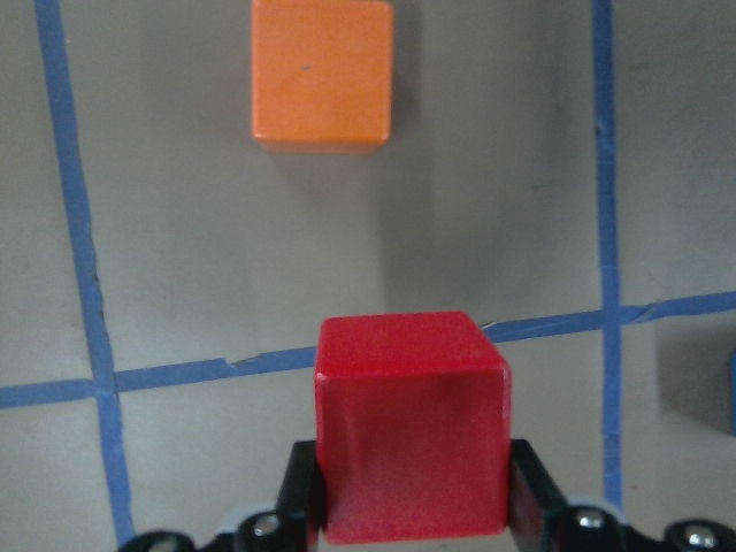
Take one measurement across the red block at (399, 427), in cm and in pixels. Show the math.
Physical size ≈ 4.8 cm
Endpoints: (317, 431), (508, 423)
Size in pixels = √((508 - 317)² + (431 - 423)²) = 191 px
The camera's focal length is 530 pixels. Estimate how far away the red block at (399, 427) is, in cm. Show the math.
Distance from the camera = focal length × physical size / size in pixels = 530 × 4.8 / 191 = 13.3 cm
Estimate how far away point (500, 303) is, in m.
0.26
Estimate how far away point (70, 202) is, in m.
0.23
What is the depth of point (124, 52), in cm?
22.6
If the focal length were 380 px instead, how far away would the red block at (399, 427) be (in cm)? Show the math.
Distance from the camera = focal length × physical size / size in pixels = 380 × 4.8 / 191 = 9.5 cm
